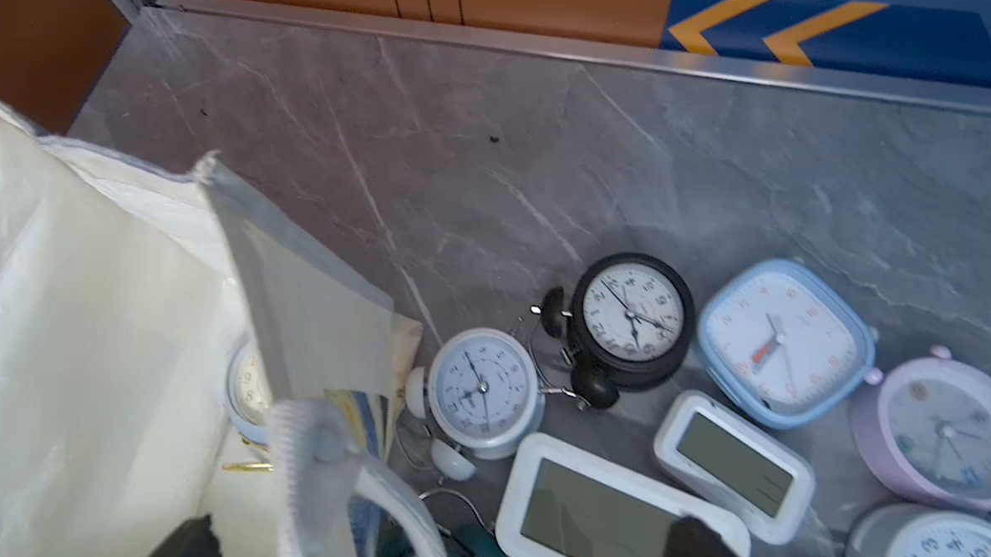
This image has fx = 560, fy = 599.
The range from the camera to the pale blue alarm clock near <784, 340> is 378 millimetres.
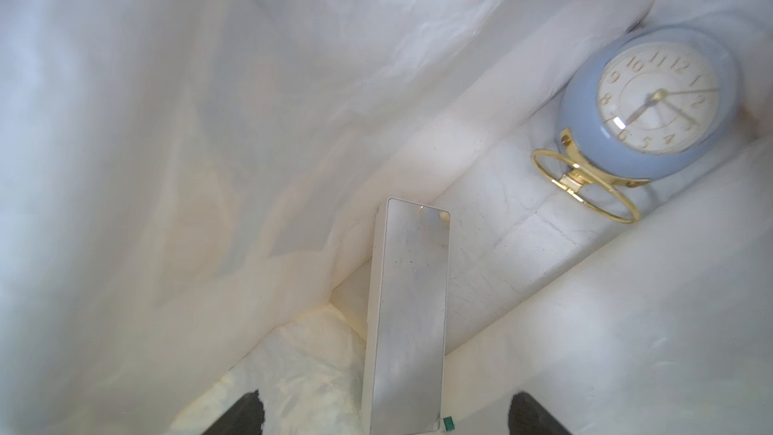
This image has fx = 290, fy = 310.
The range from the camera to the light-blue twin-bell clock near <650, 102> is 173 millimetres.
